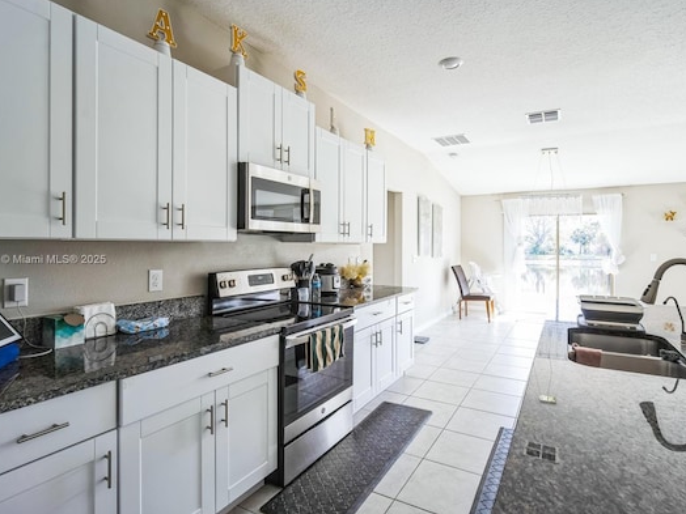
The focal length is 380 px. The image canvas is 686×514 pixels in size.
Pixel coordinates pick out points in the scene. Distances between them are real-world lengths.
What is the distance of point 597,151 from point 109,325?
6025 mm

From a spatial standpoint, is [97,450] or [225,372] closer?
[97,450]

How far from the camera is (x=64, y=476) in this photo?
121 cm

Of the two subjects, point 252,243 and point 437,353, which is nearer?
point 252,243

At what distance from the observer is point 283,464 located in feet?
6.66

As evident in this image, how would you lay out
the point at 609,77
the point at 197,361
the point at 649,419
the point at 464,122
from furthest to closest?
the point at 464,122 → the point at 609,77 → the point at 197,361 → the point at 649,419

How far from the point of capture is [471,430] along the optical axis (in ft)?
8.79

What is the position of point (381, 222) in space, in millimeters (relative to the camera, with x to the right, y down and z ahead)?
(401, -347, 3860)

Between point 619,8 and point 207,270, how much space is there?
295 centimetres

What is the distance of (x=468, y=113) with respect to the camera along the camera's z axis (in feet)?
13.1

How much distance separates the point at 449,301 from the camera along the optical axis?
23.4ft

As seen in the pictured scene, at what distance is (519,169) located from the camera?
6122 mm

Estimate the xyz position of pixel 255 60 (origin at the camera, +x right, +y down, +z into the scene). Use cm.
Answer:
(-63, -143, 279)

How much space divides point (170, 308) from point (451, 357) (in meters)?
3.31

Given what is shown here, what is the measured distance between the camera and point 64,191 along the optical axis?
1486 mm

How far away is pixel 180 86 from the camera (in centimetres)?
189

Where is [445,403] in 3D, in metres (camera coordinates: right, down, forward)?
(0.88, 1.25, 3.16)

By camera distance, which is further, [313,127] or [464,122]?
[464,122]

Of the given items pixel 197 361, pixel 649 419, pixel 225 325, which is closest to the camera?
pixel 649 419

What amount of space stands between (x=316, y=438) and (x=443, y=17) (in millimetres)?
2701

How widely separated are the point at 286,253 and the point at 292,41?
5.02ft

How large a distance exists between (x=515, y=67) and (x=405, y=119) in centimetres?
143

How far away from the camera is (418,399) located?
10.6 feet
